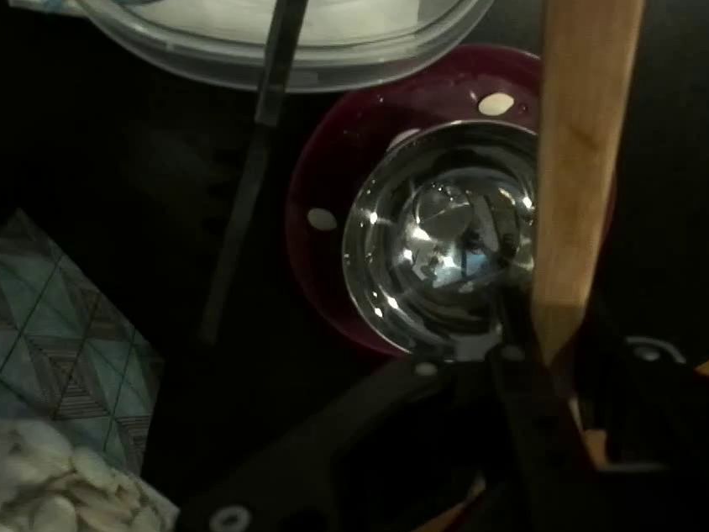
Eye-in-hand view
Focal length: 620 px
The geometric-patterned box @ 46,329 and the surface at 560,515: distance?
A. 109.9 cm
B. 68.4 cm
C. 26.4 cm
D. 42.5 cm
C. 26.4 cm
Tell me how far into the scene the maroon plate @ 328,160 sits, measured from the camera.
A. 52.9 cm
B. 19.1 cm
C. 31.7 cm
C. 31.7 cm
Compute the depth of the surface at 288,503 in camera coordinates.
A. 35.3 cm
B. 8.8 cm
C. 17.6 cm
B. 8.8 cm
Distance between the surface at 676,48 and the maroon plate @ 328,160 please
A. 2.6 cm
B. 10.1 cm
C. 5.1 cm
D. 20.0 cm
D. 20.0 cm
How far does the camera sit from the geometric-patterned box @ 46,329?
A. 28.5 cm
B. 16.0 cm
A. 28.5 cm
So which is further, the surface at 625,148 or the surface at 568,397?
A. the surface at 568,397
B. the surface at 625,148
B. the surface at 625,148
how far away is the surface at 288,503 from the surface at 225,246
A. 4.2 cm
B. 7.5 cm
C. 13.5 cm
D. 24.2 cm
C. 13.5 cm
